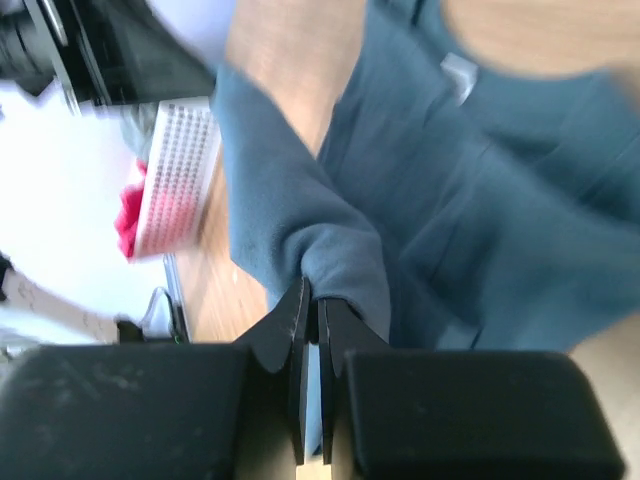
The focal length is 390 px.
farther target (the basket seen at (x=180, y=175), the point at (x=368, y=272)): The basket seen at (x=180, y=175)
the point at (x=525, y=38) depth value: 8 inches
depth to the point at (x=380, y=84): 11 inches
lens-to-point at (x=70, y=21) distance: 10 inches
